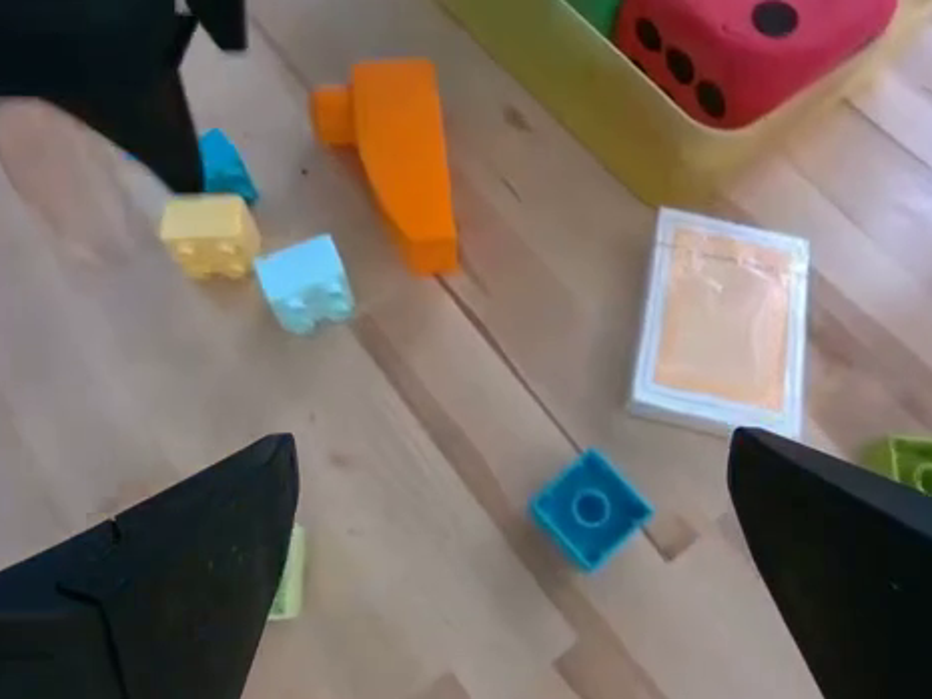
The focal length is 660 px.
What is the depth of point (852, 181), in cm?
31.2
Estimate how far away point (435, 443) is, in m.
0.261
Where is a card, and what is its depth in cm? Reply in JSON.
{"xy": [724, 319], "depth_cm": 26.3}
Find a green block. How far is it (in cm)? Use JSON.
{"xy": [924, 471], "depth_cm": 24.1}
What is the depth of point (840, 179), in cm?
31.3
